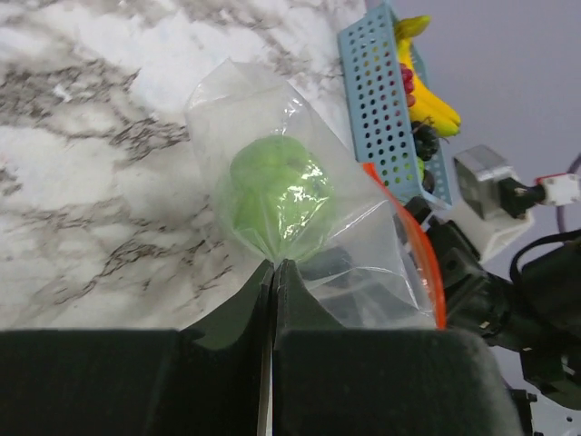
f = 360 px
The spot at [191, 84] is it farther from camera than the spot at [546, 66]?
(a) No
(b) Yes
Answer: (a)
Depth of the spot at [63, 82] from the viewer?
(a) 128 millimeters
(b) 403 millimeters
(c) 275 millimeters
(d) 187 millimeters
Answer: (d)
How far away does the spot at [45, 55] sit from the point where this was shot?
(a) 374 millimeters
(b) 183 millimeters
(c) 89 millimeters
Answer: (b)
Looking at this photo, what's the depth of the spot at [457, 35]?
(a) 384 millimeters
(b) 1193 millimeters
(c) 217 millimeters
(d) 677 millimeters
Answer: (d)
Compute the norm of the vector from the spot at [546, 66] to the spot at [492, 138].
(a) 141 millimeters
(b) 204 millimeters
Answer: (a)
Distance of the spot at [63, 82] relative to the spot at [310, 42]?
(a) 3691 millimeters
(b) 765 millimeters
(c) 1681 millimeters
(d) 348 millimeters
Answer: (d)
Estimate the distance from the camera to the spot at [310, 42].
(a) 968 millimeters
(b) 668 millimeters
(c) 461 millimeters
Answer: (c)
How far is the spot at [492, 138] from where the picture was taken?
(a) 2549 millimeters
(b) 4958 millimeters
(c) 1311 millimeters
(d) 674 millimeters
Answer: (d)
